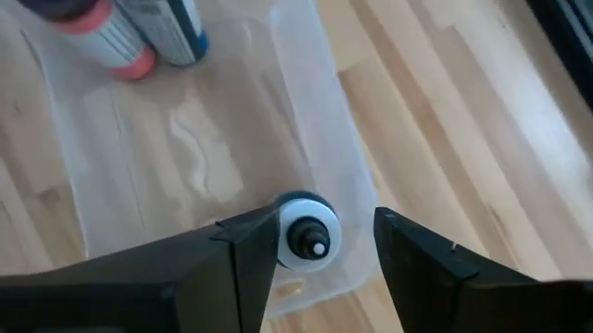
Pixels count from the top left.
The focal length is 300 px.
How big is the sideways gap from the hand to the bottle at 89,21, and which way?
0.108m left
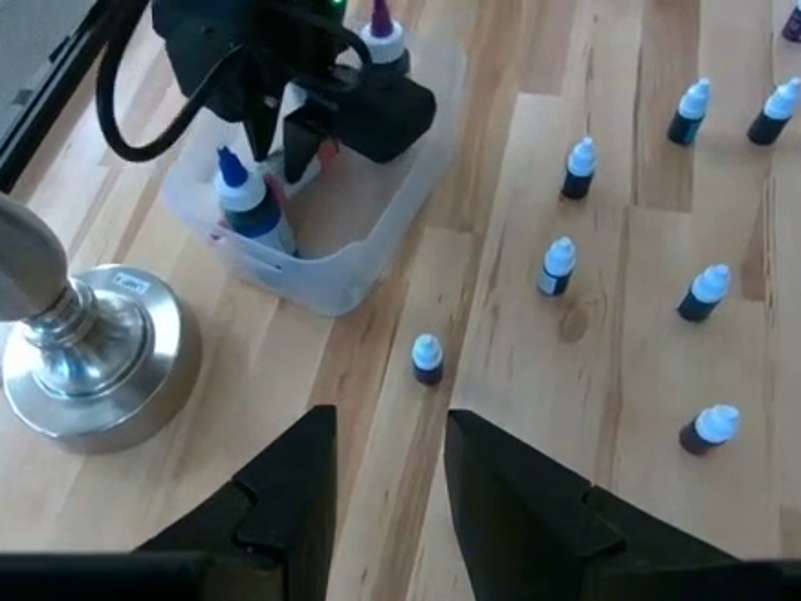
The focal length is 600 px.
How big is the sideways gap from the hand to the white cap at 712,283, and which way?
0.203m right
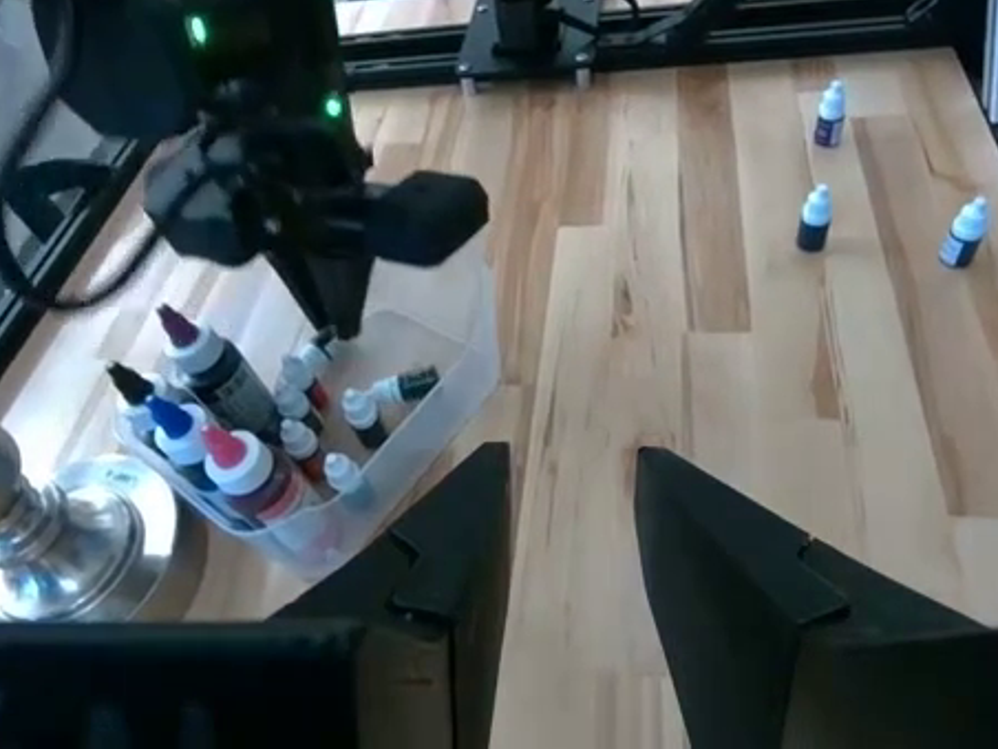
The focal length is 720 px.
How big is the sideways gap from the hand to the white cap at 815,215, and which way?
0.185m right
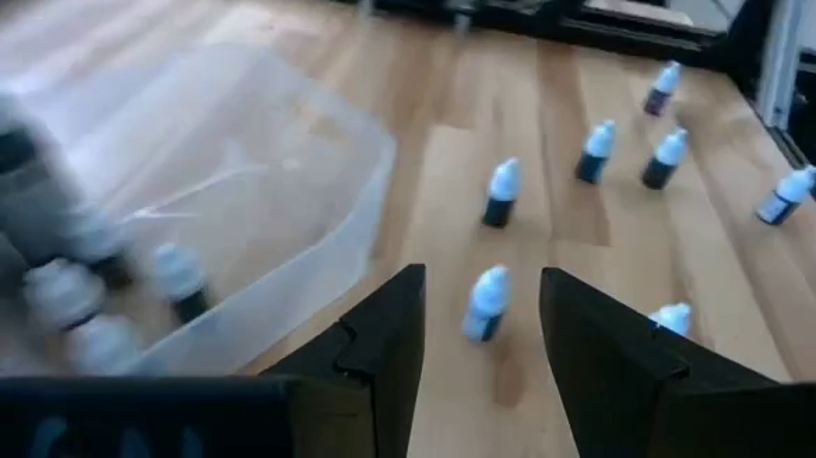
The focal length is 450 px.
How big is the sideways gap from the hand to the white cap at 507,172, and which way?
0.025m right
